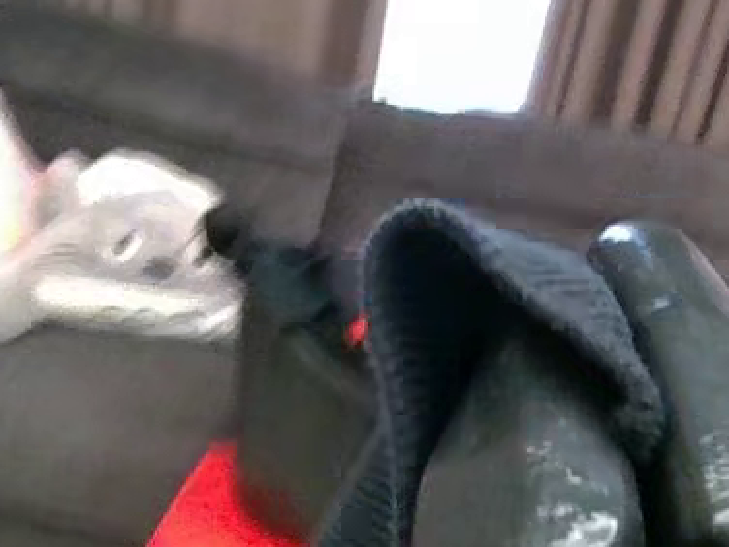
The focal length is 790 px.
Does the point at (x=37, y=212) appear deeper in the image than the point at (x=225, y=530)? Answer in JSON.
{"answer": true}
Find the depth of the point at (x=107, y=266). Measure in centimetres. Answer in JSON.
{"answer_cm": 126}
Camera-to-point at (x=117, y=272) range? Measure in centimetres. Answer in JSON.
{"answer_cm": 126}
